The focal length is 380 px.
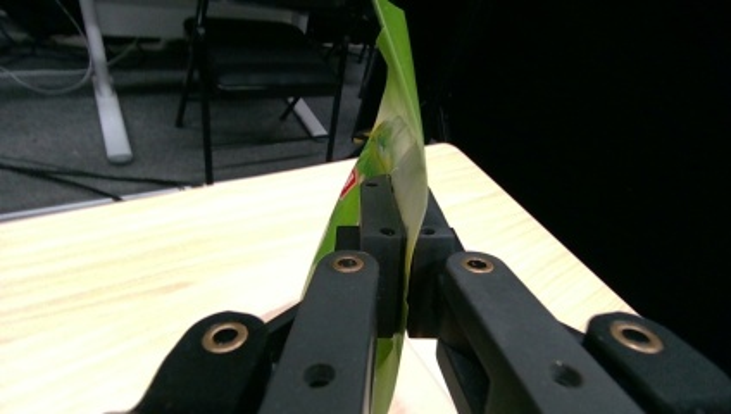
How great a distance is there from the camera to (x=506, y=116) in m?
1.19

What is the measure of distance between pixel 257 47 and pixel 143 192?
1.972 feet

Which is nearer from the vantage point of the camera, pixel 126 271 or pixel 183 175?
pixel 126 271

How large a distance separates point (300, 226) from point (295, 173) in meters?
0.09

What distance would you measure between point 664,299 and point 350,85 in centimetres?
177.2

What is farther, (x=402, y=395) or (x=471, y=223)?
(x=471, y=223)

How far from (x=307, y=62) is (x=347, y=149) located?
0.56 meters

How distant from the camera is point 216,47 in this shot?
3.595 feet

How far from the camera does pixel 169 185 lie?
1280mm

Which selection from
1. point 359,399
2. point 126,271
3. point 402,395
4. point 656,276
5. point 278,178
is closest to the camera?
point 359,399

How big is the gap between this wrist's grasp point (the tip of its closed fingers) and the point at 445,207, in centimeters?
41.0

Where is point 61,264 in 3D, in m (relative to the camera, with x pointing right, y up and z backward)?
(-0.255, -0.048, -0.310)

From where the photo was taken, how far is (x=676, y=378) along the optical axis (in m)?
0.05

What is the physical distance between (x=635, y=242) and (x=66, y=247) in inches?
42.46

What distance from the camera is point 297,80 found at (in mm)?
1134

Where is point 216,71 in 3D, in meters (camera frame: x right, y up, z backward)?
(-0.412, 0.374, -1.027)

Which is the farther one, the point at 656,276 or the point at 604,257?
the point at 604,257

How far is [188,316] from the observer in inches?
12.18

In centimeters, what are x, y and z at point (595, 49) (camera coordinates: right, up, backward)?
(56.6, 38.9, -91.3)

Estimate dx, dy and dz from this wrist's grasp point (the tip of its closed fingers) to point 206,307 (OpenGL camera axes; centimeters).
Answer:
(-14.6, -8.4, -20.7)

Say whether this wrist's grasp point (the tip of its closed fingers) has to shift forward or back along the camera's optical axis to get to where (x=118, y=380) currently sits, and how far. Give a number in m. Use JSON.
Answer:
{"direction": "forward", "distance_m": 0.151}

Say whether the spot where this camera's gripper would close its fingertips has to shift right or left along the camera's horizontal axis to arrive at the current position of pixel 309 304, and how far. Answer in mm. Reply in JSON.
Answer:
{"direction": "left", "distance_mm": 19}

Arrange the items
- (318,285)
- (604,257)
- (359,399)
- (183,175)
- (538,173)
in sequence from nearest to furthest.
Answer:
1. (359,399)
2. (318,285)
3. (604,257)
4. (538,173)
5. (183,175)

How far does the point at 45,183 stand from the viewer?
114.9cm

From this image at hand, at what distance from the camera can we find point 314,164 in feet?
5.09

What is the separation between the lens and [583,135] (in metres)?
0.97

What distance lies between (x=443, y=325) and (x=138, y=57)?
2.17 metres
